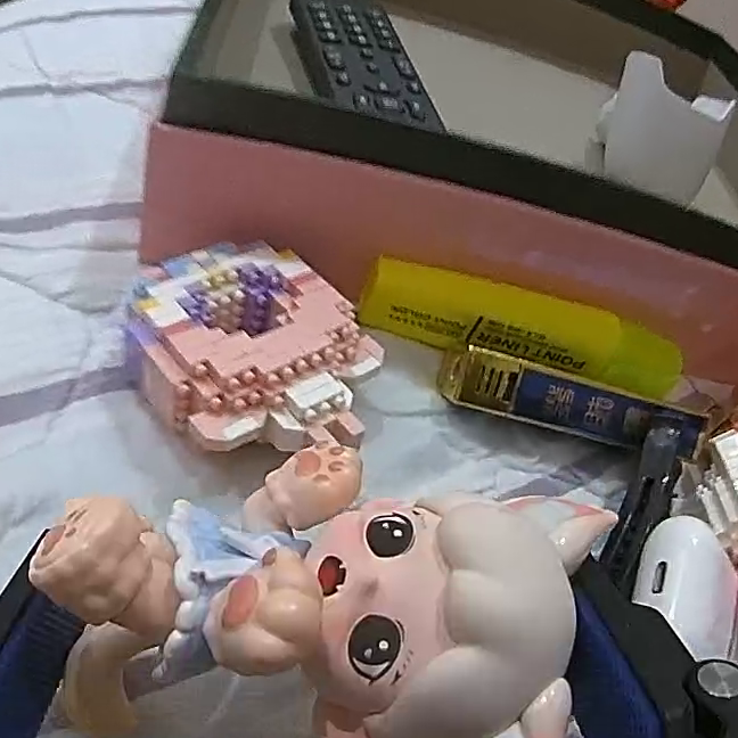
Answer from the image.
- To get the pink brick toy near (246, 346) sharp after focusing on the black remote near (347, 42), would the focus have to move farther out?
- No.
- In a mirror-image copy of the picture, is the pink brick toy near (246, 346) farther left than the pink doll near (423, 618)?
- No.
- To pan the camera from the pink doll near (423, 618) toward the pink brick toy near (246, 346), which way should it not turn, left or right?
- Right.
- Applying a synthetic depth-of-field filter focused right near the lens, which would lose more detail, the pink brick toy near (246, 346) or the black remote near (347, 42)?
- The black remote.
